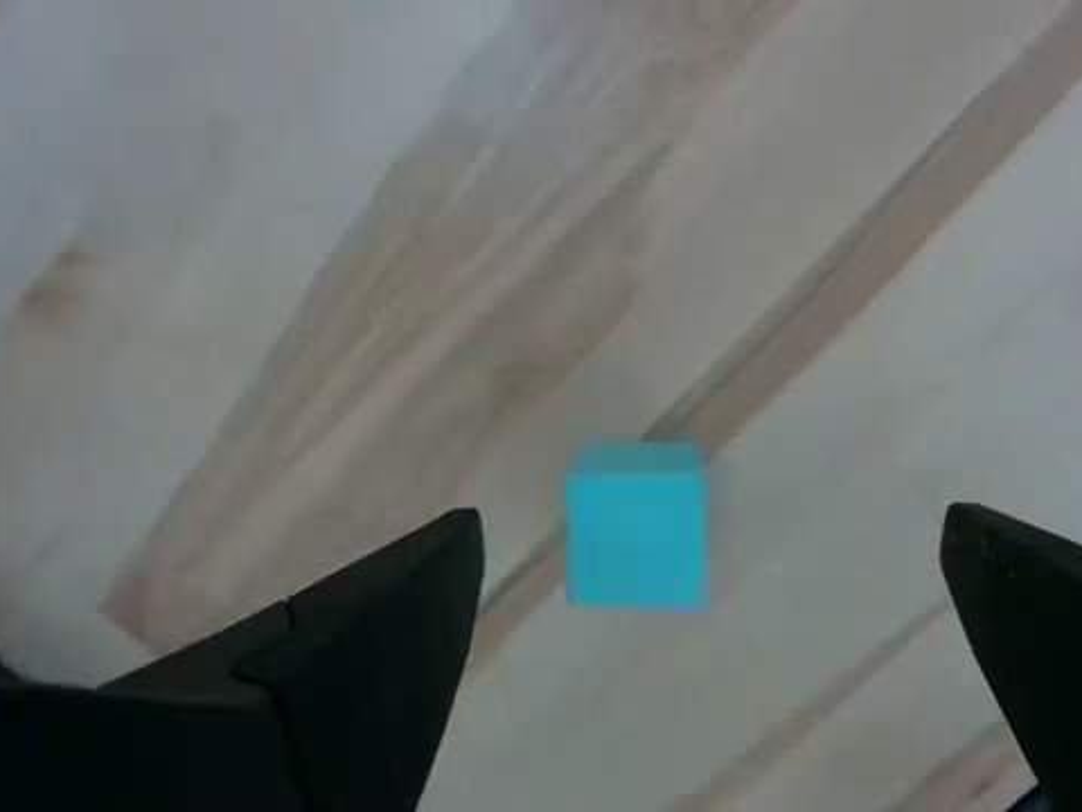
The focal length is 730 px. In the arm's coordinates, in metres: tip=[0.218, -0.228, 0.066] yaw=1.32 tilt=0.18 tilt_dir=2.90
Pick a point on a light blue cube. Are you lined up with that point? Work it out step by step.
Light blue cube: at (639, 526)
Where the gripper would land: (694, 470)
Gap right in the picture ≈ -0.012 m
Gap up in the picture ≈ -0.012 m
Picture right, in the arm's axes = (cos(yaw), sin(yaw)) = (cos(1.32), sin(1.32)) = (0.248, 0.969)
Picture up, in the arm's axes = (-sin(yaw), cos(yaw)) = (-0.969, 0.248)
Move = gap right × picture right + gap up × picture up = -0.012 × (0.248, 0.969) + (-0.012) × (-0.969, 0.248) = (0.009, -0.015) m
Target = tip + move = (0.218, -0.228) + (0.009, -0.015) = (0.227, -0.243) m
Distance to move = √(0.009² + (-0.015)²) = 0.017 m
Lined up (within 0.02 m)? 0.017 < 0.02, so yes
